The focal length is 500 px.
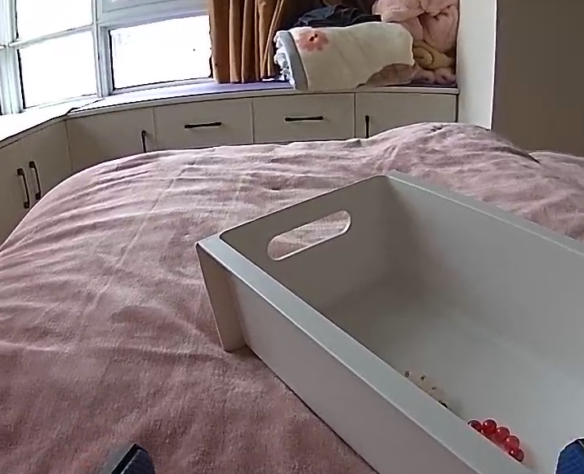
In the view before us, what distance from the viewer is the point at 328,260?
1.379 feet

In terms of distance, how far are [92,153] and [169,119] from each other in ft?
1.059

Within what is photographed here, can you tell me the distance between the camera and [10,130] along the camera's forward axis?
144.9 cm

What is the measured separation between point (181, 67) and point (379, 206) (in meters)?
2.138

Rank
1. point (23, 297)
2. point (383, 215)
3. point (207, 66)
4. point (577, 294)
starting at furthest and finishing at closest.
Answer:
point (207, 66) → point (23, 297) → point (383, 215) → point (577, 294)

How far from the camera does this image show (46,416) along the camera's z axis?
0.310m

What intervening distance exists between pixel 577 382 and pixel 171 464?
276 millimetres

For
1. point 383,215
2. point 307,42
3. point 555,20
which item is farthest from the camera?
point 307,42

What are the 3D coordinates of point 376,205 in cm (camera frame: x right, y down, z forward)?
(7.2, -2.8, 42.7)

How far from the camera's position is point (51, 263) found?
53.1cm

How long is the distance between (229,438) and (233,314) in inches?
4.24

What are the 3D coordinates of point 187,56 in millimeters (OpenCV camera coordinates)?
(-516, -878, 2290)

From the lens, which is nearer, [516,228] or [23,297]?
[516,228]

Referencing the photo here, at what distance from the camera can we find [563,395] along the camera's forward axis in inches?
11.58

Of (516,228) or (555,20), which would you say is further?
(555,20)

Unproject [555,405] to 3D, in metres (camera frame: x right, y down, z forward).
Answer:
(0.176, 0.110, 0.288)

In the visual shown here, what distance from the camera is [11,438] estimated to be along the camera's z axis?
290 mm

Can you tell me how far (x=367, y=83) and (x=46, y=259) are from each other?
1.411 m

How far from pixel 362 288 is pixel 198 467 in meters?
0.227

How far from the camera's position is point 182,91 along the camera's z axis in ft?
6.202

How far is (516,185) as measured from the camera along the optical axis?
0.556 metres

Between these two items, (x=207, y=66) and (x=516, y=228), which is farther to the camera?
(x=207, y=66)

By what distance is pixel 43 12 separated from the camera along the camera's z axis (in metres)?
2.165
